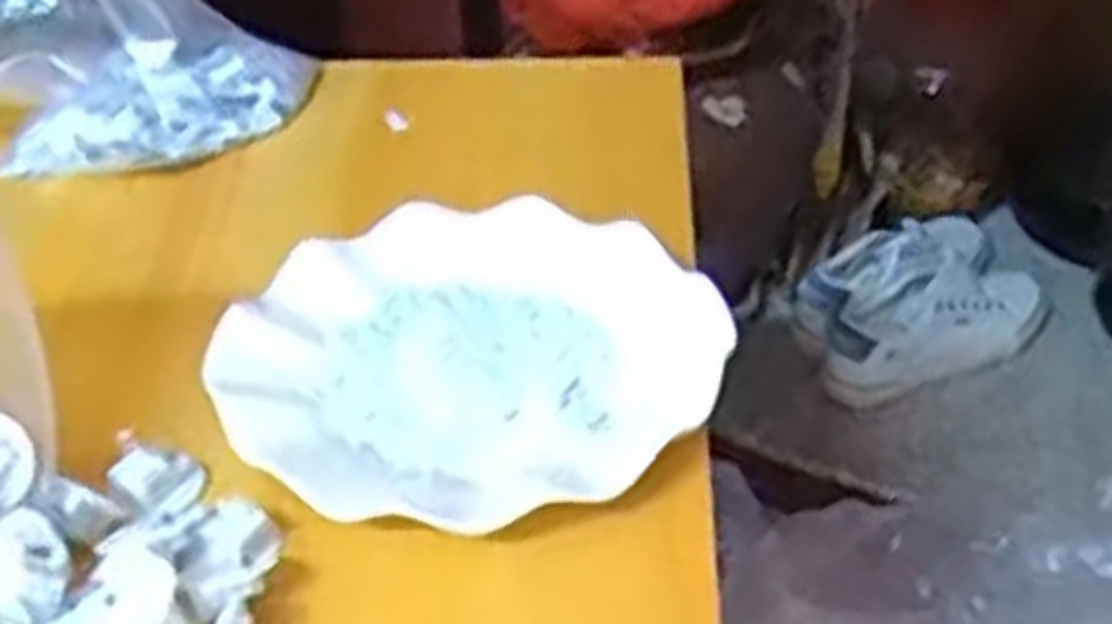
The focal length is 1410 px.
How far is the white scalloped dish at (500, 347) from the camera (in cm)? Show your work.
Opposite edges: (203, 363), (729, 363)
True size ≈ 20.3 cm
Apparent size = 729 - 203 = 526 px
Distance = focal length × true size / apparent size = 1410 × 20.3 / 526 = 54.4 cm
